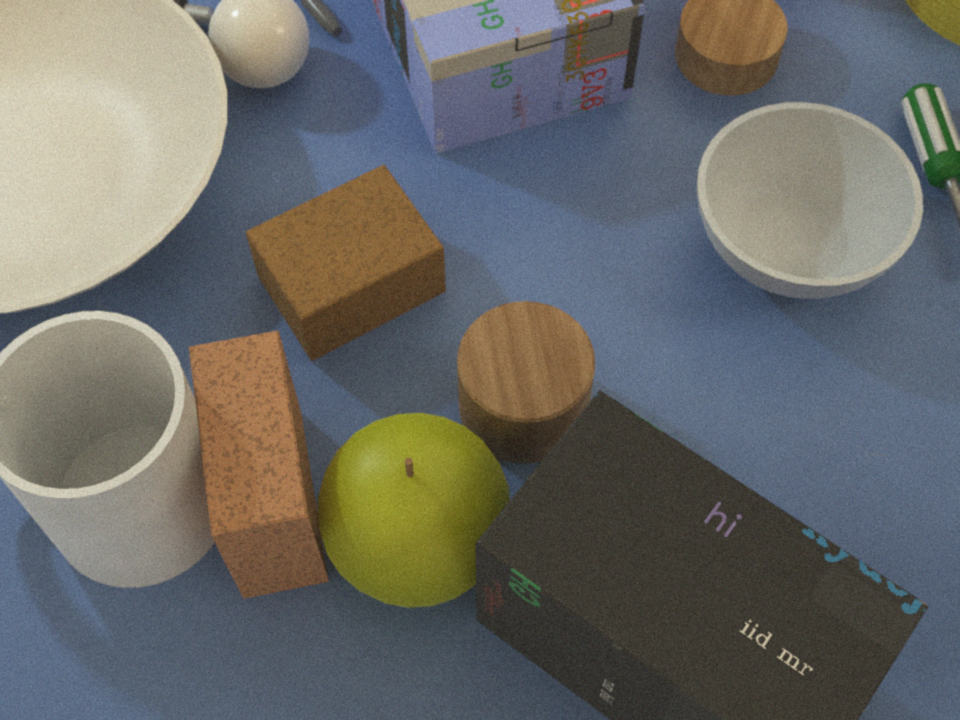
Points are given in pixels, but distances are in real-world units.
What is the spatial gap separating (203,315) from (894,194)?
279 millimetres

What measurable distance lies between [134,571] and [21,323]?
0.415 feet

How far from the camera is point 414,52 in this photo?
54.0 cm

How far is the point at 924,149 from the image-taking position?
0.551 metres

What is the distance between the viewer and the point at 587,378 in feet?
1.545

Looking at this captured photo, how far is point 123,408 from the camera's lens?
19.15 inches

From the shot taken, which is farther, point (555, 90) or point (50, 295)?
point (555, 90)

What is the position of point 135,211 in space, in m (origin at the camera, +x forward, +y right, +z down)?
(0.544, -0.142, -0.061)

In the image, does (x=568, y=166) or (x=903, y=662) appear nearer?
(x=903, y=662)

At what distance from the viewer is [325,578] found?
47.0 cm

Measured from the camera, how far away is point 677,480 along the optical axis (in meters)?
0.407

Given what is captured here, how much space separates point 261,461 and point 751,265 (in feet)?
0.648

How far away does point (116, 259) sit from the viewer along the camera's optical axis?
1.707 ft

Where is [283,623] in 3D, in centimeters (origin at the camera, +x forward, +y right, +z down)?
(46.7, -7.0, 9.3)

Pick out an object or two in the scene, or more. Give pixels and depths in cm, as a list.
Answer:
- screwdriver (935, 139): 54.7 cm

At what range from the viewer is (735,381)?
0.513 meters

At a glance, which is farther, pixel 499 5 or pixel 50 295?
pixel 499 5

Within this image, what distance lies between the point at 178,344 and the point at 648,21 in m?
0.258
